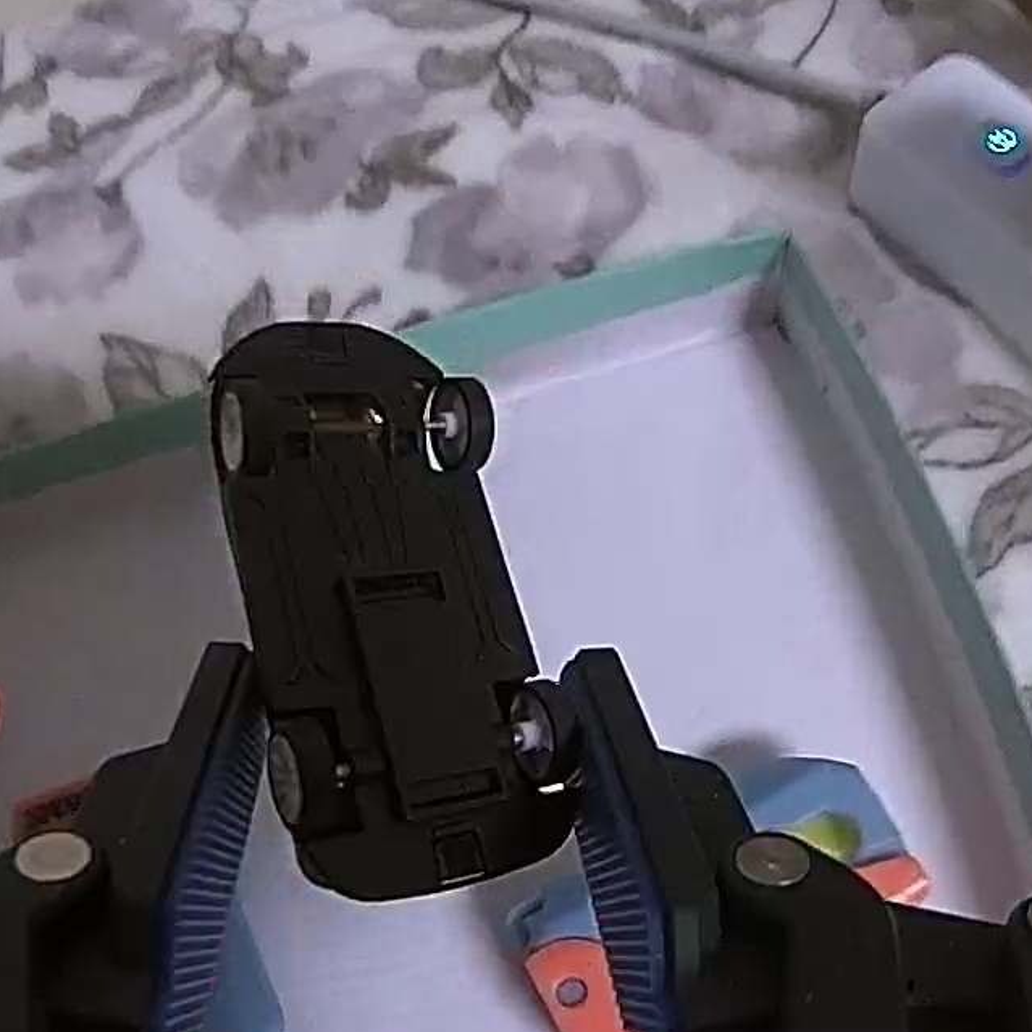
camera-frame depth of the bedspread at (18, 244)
11.7 inches
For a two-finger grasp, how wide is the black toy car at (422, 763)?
1.2 inches
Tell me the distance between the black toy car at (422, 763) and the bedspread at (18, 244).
9.7 inches
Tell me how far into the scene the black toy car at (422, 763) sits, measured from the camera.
4.0 inches
